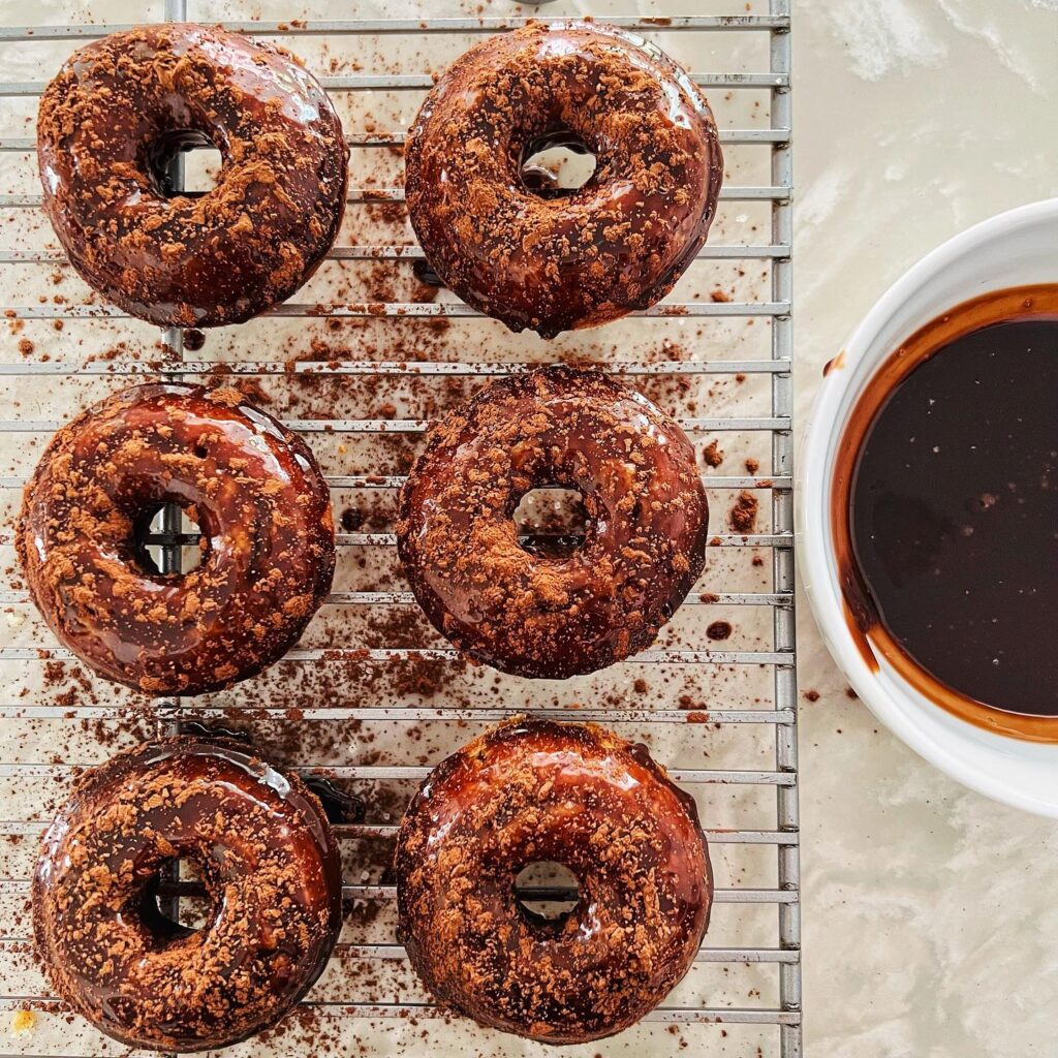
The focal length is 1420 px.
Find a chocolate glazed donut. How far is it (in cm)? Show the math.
Location: (569, 830)
Endpoints: (487, 735), (617, 1029)
Size in pixels = √((617 − 487)² + (1029 − 735)²) = 321 px
True size ≈ 8.0 cm
Depth = focal length × true size ÷ size in pixels = 1420 × 8.0 ÷ 321 = 35.4 cm
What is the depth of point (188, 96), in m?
0.355
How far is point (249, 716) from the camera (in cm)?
40.3
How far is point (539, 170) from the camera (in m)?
0.406
